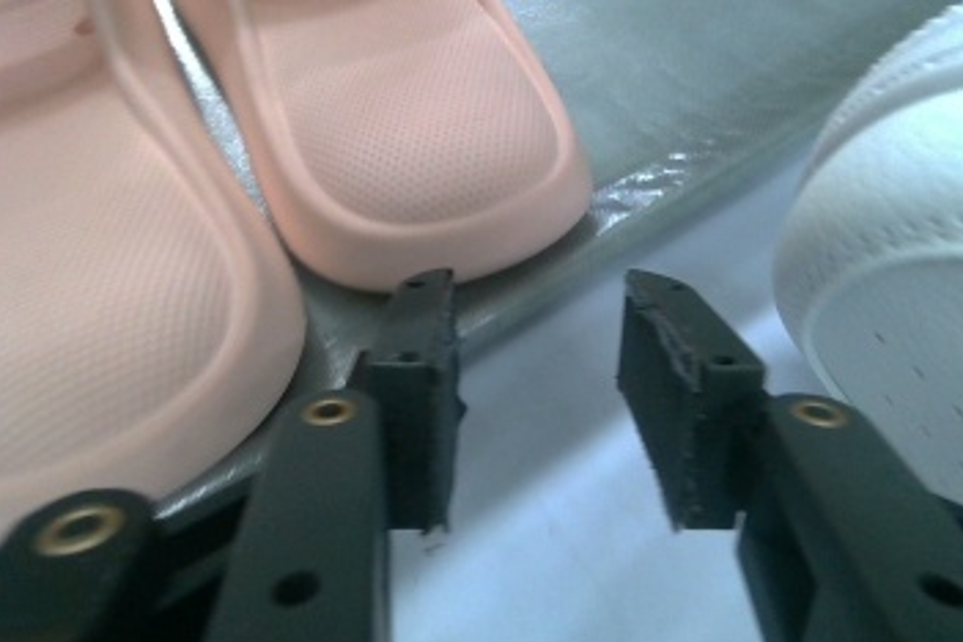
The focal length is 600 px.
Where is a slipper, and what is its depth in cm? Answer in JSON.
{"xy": [418, 163], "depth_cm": 14.8}
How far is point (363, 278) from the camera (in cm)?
14.3
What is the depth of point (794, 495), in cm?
6.4
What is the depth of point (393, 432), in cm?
8.1
